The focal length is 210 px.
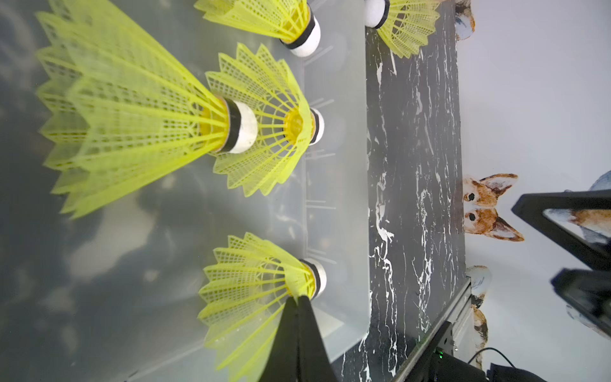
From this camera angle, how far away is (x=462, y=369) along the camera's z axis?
32.3cm

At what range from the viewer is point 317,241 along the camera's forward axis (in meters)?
0.158

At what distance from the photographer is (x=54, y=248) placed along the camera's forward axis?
8.1 centimetres

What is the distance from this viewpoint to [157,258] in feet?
0.342

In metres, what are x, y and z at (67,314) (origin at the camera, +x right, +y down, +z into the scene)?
(-0.095, 0.047, 0.083)

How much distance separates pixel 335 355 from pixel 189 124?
0.123 m

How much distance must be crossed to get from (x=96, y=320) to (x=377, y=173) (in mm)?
247

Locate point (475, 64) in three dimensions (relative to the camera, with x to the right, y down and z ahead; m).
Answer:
(0.414, -0.290, 0.530)

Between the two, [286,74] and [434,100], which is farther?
[434,100]

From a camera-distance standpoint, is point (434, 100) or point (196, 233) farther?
point (434, 100)

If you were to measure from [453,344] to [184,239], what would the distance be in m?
0.530

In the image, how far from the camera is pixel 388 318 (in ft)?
0.888

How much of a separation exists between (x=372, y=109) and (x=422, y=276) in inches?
10.28

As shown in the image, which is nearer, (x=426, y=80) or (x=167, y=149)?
(x=167, y=149)

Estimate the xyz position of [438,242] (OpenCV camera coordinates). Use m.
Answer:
(0.242, 0.088, 0.401)

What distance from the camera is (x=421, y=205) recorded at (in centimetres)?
34.6

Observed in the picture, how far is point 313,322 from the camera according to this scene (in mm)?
78

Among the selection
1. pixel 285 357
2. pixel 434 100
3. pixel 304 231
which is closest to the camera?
pixel 285 357

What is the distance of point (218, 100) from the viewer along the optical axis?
91mm

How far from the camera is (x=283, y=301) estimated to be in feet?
0.361

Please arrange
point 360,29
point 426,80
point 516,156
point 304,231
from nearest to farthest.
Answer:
point 360,29 < point 304,231 < point 426,80 < point 516,156

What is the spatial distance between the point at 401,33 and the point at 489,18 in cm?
48.2
